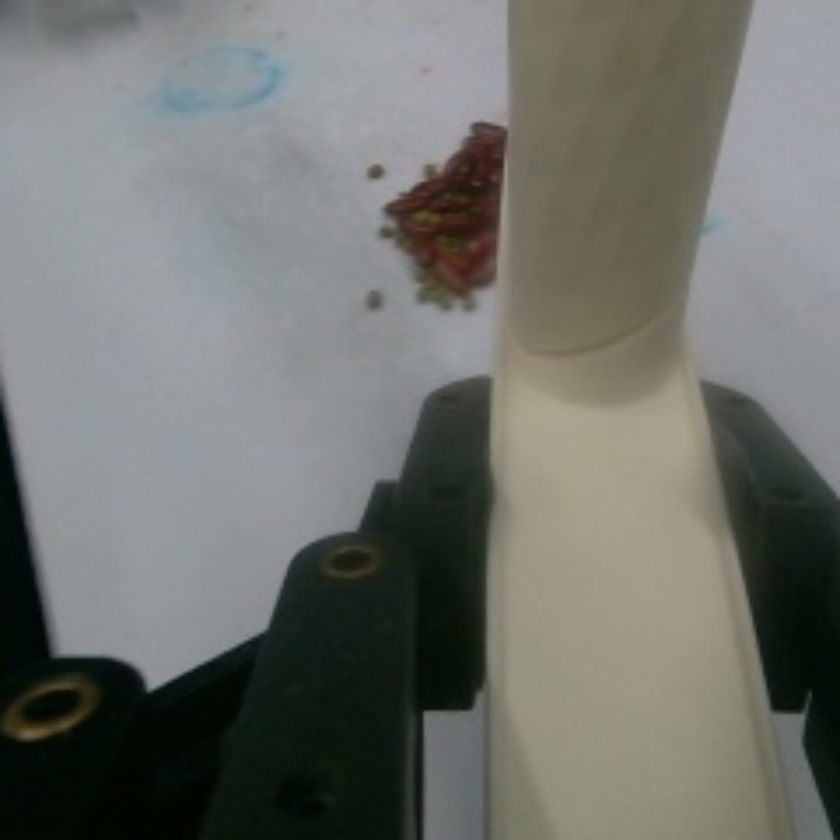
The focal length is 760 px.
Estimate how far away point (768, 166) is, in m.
0.280
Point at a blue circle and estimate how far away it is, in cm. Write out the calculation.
Location: (222, 78)
Opposite edges: (166, 78), (278, 78)
Size in pixels = 278 − 166 = 112 px
True size ≈ 4.8 cm
Distance from the camera = focal length × true size ÷ size in pixels = 760 × 4.8 ÷ 112 = 32.6 cm
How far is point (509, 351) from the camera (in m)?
0.104
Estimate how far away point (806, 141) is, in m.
0.287
